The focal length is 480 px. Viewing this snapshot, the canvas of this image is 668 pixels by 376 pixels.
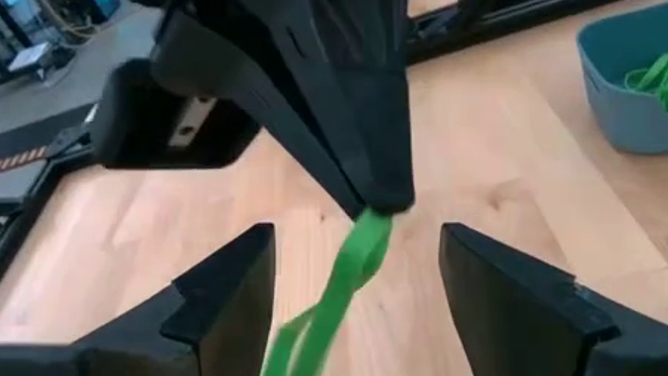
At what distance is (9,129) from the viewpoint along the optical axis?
3.202m

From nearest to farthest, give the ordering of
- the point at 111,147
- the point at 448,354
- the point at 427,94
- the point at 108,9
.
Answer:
1. the point at 111,147
2. the point at 448,354
3. the point at 427,94
4. the point at 108,9

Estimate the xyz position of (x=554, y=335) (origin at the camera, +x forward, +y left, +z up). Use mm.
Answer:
(68, -30, -20)

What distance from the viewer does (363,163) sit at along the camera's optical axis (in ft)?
0.358

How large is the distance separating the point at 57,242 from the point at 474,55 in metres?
0.467

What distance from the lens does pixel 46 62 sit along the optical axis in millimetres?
3883

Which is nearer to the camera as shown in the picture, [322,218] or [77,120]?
[322,218]

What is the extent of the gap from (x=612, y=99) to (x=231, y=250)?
309mm

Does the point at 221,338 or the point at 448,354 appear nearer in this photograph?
the point at 221,338

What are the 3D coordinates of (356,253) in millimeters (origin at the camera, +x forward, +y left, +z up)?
(106, -5, -14)

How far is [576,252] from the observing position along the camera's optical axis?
0.970 feet

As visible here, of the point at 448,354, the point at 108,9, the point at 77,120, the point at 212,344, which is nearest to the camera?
the point at 212,344

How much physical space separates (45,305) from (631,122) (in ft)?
1.583

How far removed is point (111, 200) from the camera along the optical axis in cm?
50.6

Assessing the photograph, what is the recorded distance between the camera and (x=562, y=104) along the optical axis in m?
0.395

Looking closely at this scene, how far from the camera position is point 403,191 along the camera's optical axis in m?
0.111

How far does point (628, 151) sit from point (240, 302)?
0.341 metres

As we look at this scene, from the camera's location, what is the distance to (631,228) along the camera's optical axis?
29.6 centimetres

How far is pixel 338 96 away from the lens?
0.363ft

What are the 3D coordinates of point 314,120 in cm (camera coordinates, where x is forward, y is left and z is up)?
(12.0, 0.5, 1.7)

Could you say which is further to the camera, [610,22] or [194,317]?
[610,22]

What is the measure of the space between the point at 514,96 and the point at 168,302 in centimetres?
40.8

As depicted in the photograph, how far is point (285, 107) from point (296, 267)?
24.9 centimetres
